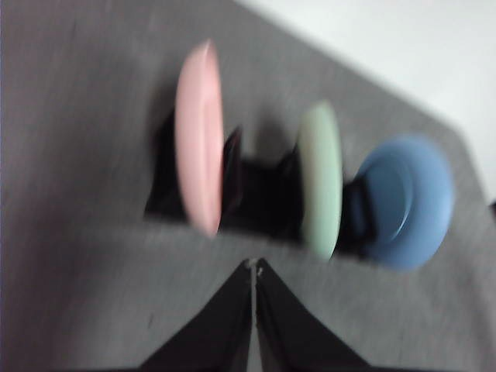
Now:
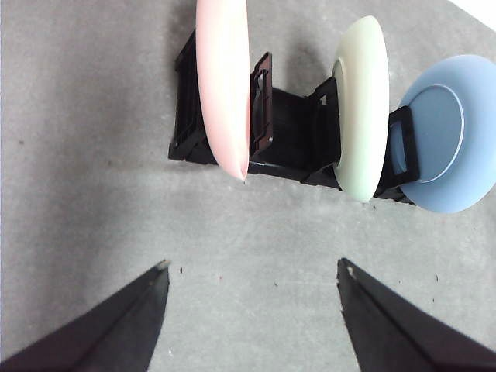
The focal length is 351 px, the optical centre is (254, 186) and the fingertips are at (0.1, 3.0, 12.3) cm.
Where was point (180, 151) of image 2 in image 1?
[155, 210]
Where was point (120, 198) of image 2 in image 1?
[95, 250]
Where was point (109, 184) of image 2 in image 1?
[86, 237]
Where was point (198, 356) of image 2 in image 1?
out of view
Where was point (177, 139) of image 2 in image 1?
[153, 198]
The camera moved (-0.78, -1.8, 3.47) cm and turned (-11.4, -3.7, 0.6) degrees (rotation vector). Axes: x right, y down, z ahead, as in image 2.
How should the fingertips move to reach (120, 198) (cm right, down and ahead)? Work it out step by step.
In image 1: (95, 250)
Lens distortion: small
Corrected for the turn = (95, 250) rotated by (11.4, 3.7, -0.6) degrees = (124, 180)
Disparity in y = 180 - 198 = -18 px
Pixels from centre = 180 - 186 = -6 px
Depth = (focal length * move down - pixels from centre * move ahead) / disparity = (351 * (-1.8) - (-6) * 3.47) / (-18) = (-631.8 - (-20.82)) / (-18) = -610.98 / (-18) = 33.9 cm
Right of the camera ≈ -12.8 cm
Down from the camera ≈ 1.1 cm
Offset = (right, down, depth) - fingertips = (-12.8, 1.1, 33.9) - (0.1, 3.0, 12.3) = (-12.9, -1.9, 21.6) cm
Between the fingers? no
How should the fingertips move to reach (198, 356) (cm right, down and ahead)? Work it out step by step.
In image 1: out of view, so can't triangulate
Depth ≈ 33.2 cm
Right of the camera = (x - centre x) * depth / focal length = (198 - 254) * 33.2 / 351 = -5.3 cm
Down from the camera = (y - centre y) * depth / focal length = (356 - 186) * 33.2 / 351 = 16.1 cm
Offset = (right, down, depth) - fingertips = (-5.3, 16.1, 33.2) - (0.1, 3.0, 12.3) = (-5.4, 13.1, 20.9) cm
Between the fingers? no
